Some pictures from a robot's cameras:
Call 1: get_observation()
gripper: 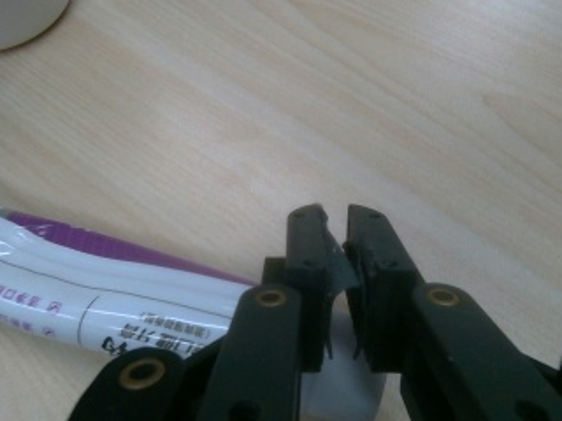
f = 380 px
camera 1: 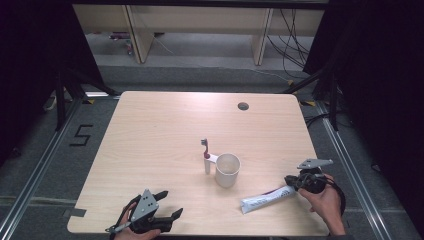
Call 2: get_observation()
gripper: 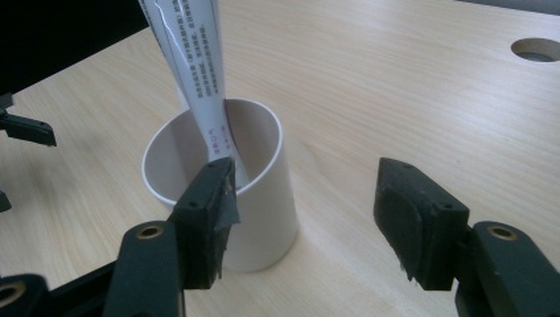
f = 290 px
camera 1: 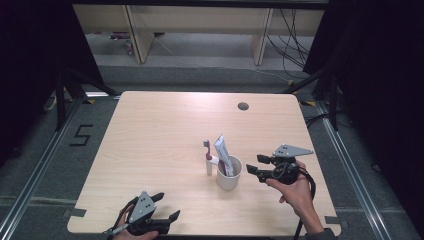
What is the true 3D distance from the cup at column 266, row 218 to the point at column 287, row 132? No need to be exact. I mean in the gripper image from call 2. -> That's roughly 14 cm.
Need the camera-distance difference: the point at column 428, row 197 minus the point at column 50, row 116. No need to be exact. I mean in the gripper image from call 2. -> I'd say -31 cm.
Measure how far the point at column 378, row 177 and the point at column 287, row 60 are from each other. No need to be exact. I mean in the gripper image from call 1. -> It comes to 7 cm.
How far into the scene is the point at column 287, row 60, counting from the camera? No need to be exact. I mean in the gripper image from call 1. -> The camera is 16 cm from the point at column 287, row 60.
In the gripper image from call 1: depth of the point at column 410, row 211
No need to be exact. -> I'd say 13 cm.
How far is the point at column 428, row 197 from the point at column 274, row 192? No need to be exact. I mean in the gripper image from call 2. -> It's about 9 cm.
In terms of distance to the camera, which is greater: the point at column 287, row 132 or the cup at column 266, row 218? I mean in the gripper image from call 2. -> I think the point at column 287, row 132.
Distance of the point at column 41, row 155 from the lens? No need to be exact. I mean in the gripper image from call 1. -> Its depth is about 15 cm.
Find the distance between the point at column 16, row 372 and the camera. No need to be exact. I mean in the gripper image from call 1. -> Somewhere near 13 cm.
